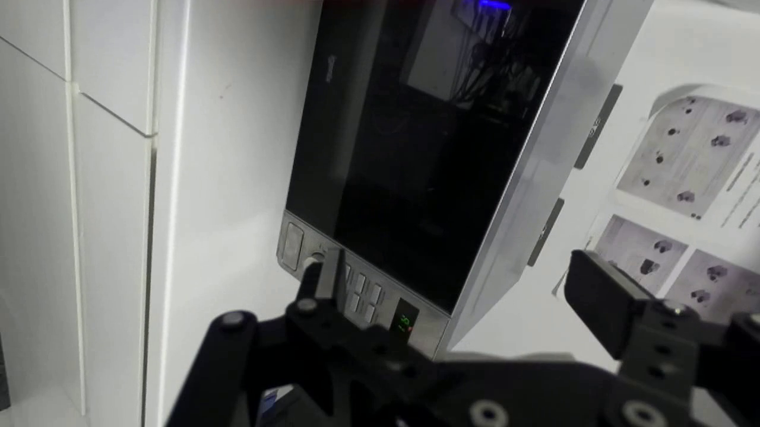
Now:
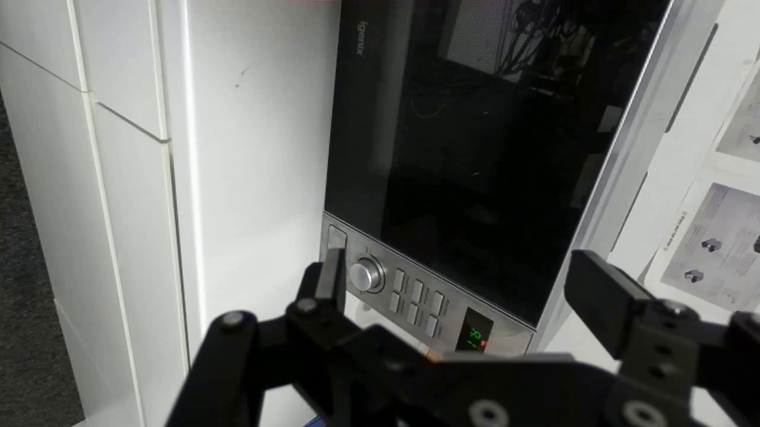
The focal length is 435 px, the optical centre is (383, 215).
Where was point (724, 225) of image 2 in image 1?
[619, 250]
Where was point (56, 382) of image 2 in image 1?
out of view
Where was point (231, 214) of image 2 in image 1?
[202, 206]
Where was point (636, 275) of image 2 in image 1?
[550, 288]
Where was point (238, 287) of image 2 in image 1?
[200, 272]
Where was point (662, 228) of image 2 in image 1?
[573, 249]
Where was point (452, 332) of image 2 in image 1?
[386, 318]
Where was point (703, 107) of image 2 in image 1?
[609, 150]
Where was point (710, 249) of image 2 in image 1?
hidden
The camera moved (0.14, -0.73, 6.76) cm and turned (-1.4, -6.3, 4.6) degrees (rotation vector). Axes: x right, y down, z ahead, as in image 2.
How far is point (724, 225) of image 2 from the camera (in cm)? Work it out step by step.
Same point in image 1: (619, 250)
Lens distortion: small
Without the rotation = (619, 250) rotated by (1.4, 6.3, -4.6) degrees = (687, 219)
Disparity in x = 687 − 724 = -37 px
Pixels from centre = 687 − 383 = 304 px
Depth = (focal length × move right − pixels from centre × move ahead) ÷ disparity = (435 × 0.14 − 304 × 6.76) ÷ (-37) = (60.9 − 2055.04) ÷ (-37) = -1994.14 ÷ (-37) = 53.9 cm
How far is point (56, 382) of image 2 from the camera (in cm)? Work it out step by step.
Same point in image 1: out of view, so can't triangulate
Estimated depth ≈ 125.5 cm
